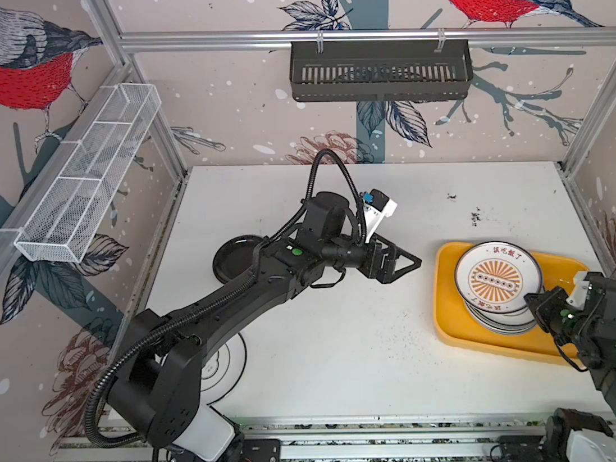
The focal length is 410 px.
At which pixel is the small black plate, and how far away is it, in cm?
(227, 254), 102.0 cm
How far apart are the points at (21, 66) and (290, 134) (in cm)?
61.5
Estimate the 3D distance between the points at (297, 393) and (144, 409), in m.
0.444
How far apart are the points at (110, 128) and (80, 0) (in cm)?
26.6
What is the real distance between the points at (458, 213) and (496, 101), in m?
0.320
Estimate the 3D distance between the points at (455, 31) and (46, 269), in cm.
96.1
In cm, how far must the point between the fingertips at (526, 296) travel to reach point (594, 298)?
19.9
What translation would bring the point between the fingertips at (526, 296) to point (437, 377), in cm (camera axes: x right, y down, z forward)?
-18.3, 17.1, 0.7
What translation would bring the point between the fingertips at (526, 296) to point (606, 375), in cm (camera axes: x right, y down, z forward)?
-0.4, 4.8, -27.2
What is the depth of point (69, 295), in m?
0.809
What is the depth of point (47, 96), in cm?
76.2
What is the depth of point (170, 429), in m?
0.444
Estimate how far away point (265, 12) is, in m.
0.915
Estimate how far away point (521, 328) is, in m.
0.858
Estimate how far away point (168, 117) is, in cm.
113.0
